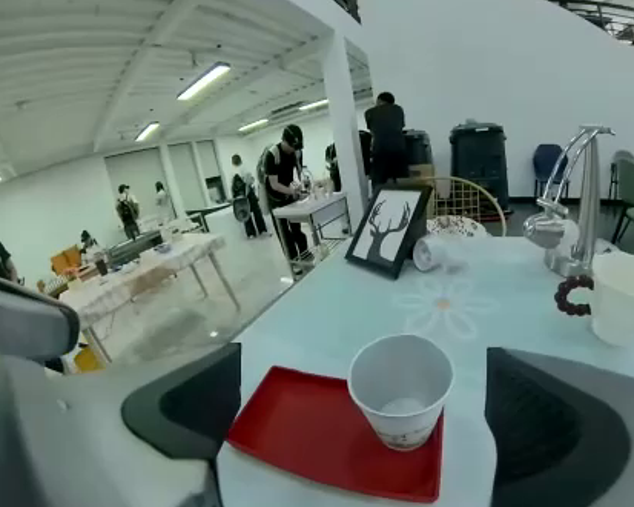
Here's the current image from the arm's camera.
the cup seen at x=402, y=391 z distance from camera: 0.198 m.
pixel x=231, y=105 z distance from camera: 4.261 m.
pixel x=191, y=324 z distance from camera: 2.203 m.
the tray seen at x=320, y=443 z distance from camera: 0.190 m.
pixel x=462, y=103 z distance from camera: 2.110 m.
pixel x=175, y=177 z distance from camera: 5.278 m.
